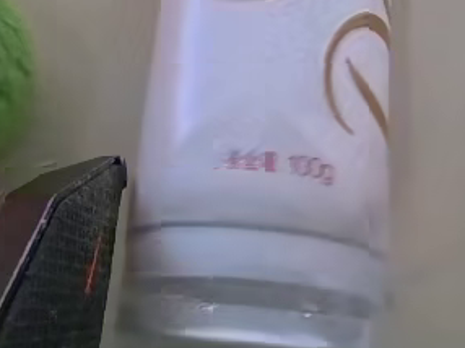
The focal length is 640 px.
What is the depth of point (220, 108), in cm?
10.0
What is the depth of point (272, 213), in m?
0.09
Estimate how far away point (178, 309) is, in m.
0.09
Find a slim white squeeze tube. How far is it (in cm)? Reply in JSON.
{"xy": [259, 234], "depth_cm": 9.3}
